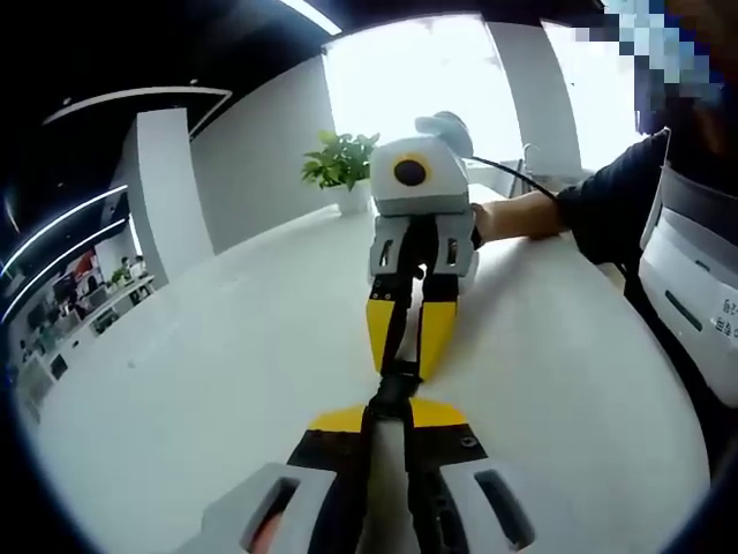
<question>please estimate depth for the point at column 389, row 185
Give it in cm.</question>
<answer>16.7</answer>
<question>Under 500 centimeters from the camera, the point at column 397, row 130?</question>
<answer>Yes.</answer>
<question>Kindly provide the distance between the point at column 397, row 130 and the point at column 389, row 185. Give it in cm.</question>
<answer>269.5</answer>
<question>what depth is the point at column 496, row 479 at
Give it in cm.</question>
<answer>4.7</answer>
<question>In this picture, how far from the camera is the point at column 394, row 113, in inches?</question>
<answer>86.0</answer>
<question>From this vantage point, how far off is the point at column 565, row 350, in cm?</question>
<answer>12.8</answer>
